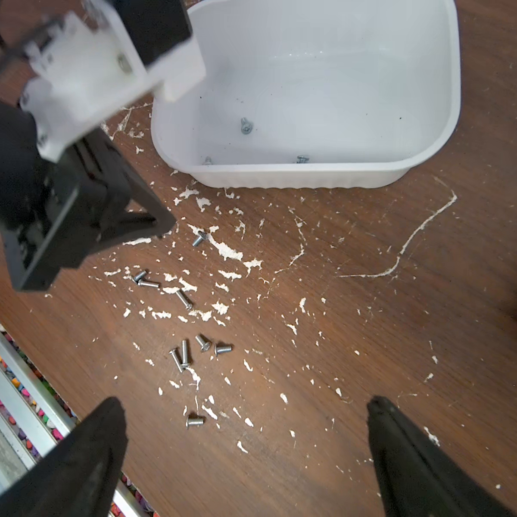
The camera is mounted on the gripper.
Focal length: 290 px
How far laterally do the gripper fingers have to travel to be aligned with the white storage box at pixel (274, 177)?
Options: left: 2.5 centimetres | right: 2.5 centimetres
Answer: right: 2.5 centimetres
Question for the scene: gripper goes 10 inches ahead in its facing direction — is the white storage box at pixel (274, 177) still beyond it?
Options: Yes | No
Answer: No
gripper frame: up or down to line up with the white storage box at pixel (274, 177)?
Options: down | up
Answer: up
